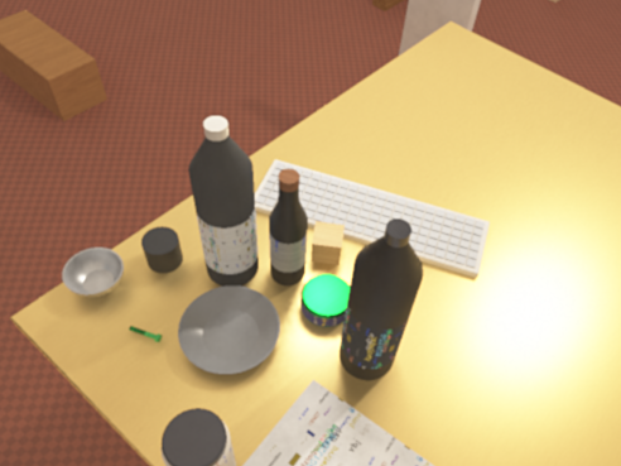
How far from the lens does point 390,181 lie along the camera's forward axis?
111.8 centimetres

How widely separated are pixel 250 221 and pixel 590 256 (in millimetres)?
635

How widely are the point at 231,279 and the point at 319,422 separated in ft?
0.904

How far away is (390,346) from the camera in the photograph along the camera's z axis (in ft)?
2.530

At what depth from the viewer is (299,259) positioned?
904 mm

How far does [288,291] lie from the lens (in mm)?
945

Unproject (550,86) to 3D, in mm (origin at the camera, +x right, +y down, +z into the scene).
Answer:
(583, -356, 1344)

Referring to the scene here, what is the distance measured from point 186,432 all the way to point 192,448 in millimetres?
21

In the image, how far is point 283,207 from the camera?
2.694 feet

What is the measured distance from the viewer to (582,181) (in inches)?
44.96

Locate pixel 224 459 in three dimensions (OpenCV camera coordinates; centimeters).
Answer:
(-10.1, 26.4, 65.5)

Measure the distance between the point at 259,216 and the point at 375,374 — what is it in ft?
1.229

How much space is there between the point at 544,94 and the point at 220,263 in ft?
2.972

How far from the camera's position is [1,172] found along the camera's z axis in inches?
87.05

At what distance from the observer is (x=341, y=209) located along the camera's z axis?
1.043 metres

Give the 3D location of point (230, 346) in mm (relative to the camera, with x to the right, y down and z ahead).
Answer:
(-123, 175, 872)

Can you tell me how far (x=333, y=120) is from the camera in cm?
122.6

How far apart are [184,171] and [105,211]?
33.7cm
